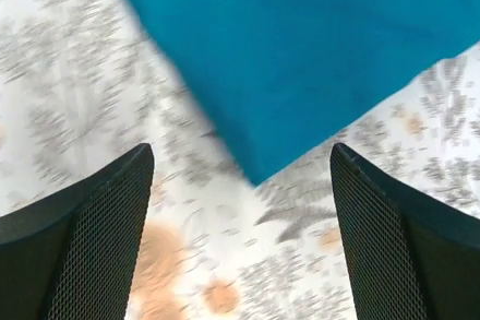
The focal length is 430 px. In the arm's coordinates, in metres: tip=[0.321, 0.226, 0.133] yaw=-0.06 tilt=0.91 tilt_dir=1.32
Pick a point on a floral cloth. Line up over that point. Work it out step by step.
Floral cloth: at (30, 76)
Spot straight below the gripper: (198, 132)
Offset right in the picture: about -0.097 m
Offset up in the picture: about 0.032 m
Picture right, in the arm's axes = (cos(yaw), sin(yaw)) = (cos(-0.06), sin(-0.06)) = (0.998, -0.060)
Picture up, in the arm's axes = (-sin(yaw), cos(yaw)) = (0.060, 0.998)
Move = offset right * picture right + offset up * picture up = -0.097 * (0.998, -0.060) + 0.032 * (0.060, 0.998) = (-0.095, 0.038) m
Goal = tip + move = (0.321, 0.226) + (-0.095, 0.038) = (0.226, 0.264) m
Length of the move = sqrt((-0.095)^2 + 0.038^2) = 0.102 m
Already lined up (within 0.02 m)? 0.102 >= 0.02, so no
